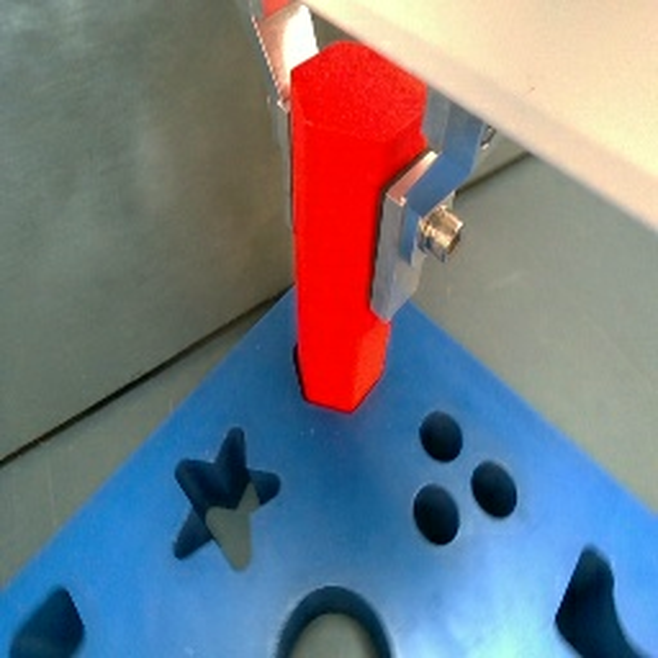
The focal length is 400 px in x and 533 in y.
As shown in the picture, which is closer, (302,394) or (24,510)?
(302,394)

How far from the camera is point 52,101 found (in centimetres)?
21.5

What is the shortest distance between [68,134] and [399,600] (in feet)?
0.787

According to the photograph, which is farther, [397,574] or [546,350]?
[546,350]

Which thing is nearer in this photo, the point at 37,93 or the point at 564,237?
the point at 37,93

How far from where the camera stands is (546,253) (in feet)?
0.956

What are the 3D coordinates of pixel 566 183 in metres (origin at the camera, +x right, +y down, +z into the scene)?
(0.199, -0.090, 0.324)

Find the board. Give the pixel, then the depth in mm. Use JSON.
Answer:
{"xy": [489, 579], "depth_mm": 149}

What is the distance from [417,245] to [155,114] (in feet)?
0.619

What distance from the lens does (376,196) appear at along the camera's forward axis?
4.48 inches

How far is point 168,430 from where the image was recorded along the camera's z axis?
18.1cm

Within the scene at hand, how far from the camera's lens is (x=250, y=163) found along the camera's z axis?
256 millimetres

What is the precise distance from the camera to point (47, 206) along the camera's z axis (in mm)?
220

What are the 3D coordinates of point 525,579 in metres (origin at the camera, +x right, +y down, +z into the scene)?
(0.076, 0.069, 0.148)

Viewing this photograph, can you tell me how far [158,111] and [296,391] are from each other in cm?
15.1

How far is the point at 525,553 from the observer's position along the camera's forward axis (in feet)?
0.499

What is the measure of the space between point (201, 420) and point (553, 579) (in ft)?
0.493

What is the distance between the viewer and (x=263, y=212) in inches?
10.33
